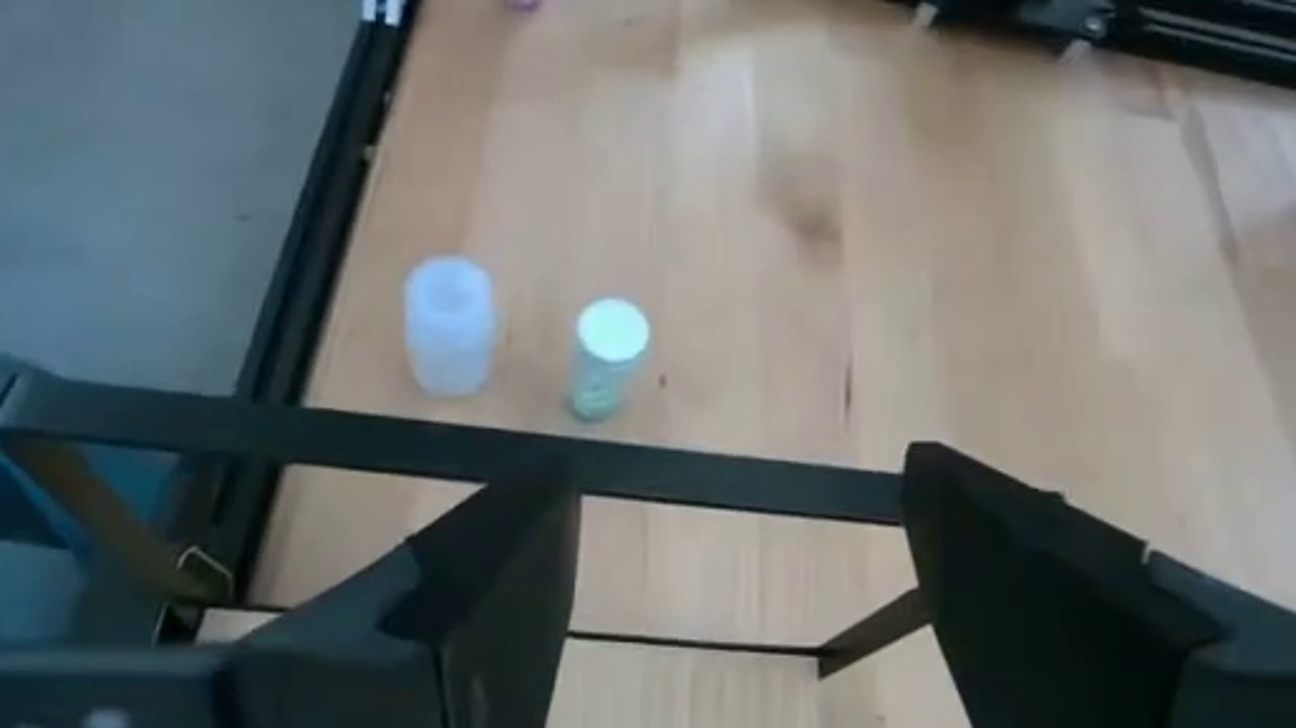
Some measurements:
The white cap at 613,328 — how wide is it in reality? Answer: 2.6 centimetres
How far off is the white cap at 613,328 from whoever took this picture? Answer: 30.4 centimetres
